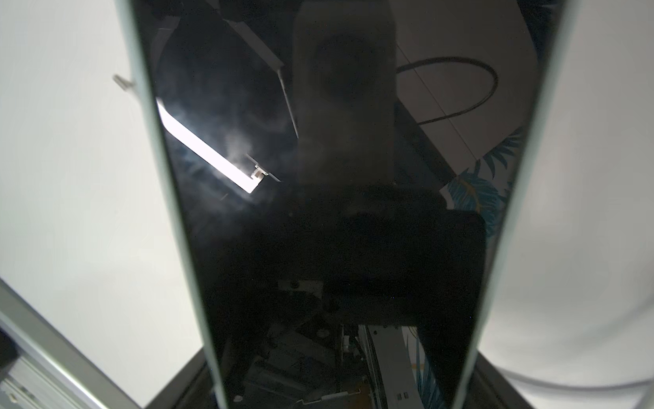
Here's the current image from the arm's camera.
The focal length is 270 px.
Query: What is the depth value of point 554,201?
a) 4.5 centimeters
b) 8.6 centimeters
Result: b
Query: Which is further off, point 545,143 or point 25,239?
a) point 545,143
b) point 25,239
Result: b
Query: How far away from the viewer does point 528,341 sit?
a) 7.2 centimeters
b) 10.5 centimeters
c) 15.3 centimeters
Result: b
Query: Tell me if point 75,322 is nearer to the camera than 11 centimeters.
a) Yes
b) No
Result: b
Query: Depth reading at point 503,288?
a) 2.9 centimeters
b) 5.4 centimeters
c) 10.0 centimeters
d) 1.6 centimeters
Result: c
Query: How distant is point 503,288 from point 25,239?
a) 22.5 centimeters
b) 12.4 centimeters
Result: a
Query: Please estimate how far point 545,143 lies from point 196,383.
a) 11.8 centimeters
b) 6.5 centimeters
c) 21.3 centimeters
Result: a
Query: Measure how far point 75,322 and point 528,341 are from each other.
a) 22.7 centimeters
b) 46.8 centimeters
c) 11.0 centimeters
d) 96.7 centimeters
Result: a
